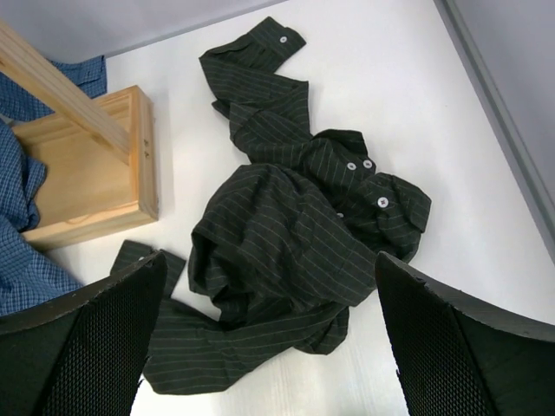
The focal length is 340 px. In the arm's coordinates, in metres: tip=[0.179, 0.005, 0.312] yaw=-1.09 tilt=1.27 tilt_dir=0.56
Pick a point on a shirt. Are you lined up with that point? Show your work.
Shirt: at (295, 251)
Going straight down, the gripper lands at: (325, 314)
Gap right in the picture ≈ -0.023 m
Gap up in the picture ≈ 0.057 m
Picture right, in the arm's axes = (cos(yaw), sin(yaw)) = (cos(-1.09), sin(-1.09)) = (0.462, -0.887)
Picture up, in the arm's axes = (-sin(yaw), cos(yaw)) = (0.887, 0.462)
Move = gap right × picture right + gap up × picture up = -0.023 × (0.462, -0.887) + 0.057 × (0.887, 0.462) = (0.040, 0.047) m
New position = tip + move = (0.179, 0.005) + (0.040, 0.047) = (0.219, 0.052) m
Length of the move = √(0.040² + 0.047²) = 0.062 m
Lined up (within 0.02 m)? 0.062 ≥ 0.02, so no
